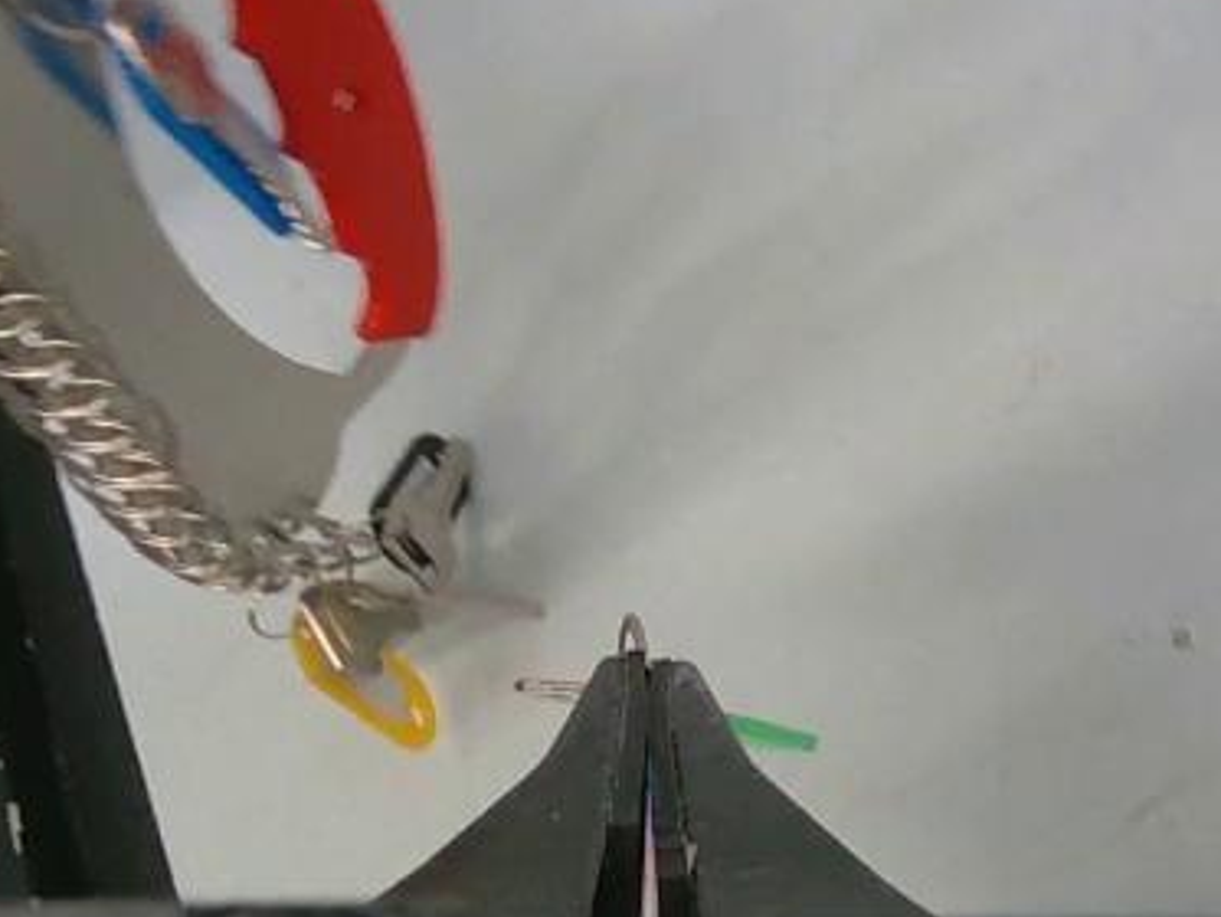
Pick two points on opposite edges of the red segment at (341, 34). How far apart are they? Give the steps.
True size ~ 2.3 cm
Endpoints: (264, 73), (384, 14)
Apparent size = sqrt((384 - 264)**2 + (73 - 14)**2) = 134 px
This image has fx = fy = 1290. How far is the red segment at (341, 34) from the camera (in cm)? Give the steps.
Depth = focal length * true size / apparent size = 1290 * 2.3 / 134 = 22.1 cm
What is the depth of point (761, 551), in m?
0.311
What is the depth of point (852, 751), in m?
0.290
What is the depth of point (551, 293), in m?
0.357
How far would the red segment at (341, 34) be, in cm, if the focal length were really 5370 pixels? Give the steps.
Depth = focal length * true size / apparent size = 5370 * 2.3 / 134 = 92.2 cm
